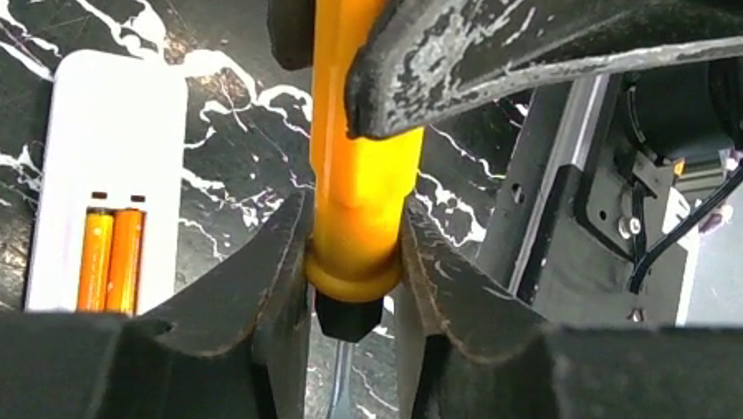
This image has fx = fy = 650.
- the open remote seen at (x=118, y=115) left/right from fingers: left 8.8 centimetres
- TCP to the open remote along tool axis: 7.6 centimetres
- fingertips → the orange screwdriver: 6.8 centimetres
